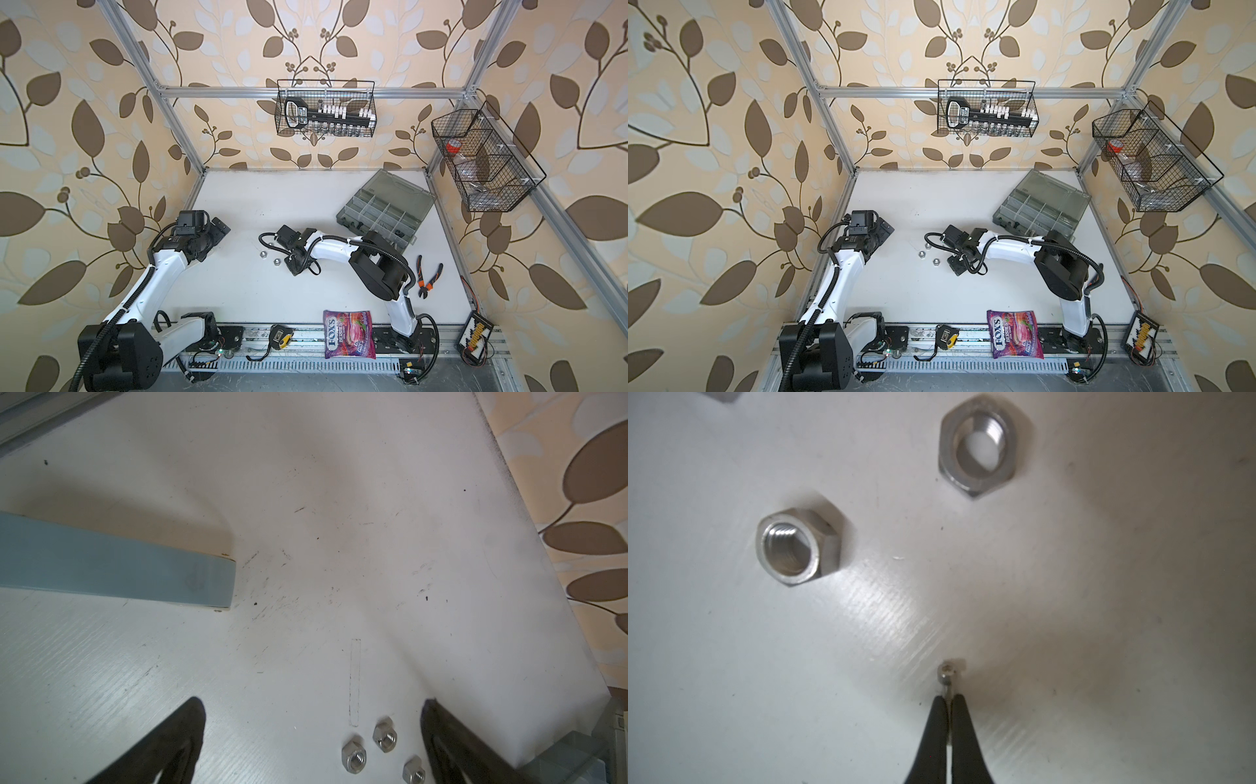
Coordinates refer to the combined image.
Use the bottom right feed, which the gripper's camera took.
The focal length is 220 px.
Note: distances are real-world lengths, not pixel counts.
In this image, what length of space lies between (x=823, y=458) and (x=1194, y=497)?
5.08 inches

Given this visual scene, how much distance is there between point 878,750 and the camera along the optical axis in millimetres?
107

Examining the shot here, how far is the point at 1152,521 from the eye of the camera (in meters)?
0.077

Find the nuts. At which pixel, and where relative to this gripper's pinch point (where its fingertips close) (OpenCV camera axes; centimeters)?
[799, 546], offset (-5.7, -6.3, -1.0)

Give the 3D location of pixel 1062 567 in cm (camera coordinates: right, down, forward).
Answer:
(4.2, -0.5, 8.3)

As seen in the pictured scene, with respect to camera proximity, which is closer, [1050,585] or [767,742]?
[1050,585]

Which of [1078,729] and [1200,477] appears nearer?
[1200,477]

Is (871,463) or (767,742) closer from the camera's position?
(871,463)

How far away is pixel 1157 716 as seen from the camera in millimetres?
94

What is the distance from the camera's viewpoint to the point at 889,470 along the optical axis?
7.8 cm

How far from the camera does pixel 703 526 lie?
8.6 cm

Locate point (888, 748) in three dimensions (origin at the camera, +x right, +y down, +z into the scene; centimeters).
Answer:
(-3.0, 7.5, 10.6)

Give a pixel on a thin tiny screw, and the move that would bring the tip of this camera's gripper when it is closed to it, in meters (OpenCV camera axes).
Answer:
[947,675], offset (0.000, -0.013, 0.000)

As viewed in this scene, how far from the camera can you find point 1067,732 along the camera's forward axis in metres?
0.098

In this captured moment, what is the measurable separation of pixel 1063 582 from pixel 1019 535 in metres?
0.024

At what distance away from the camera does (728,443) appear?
0.259 feet

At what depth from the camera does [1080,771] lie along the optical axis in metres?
0.103

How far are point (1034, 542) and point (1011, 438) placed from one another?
0.033m

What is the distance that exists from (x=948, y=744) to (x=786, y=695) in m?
0.078
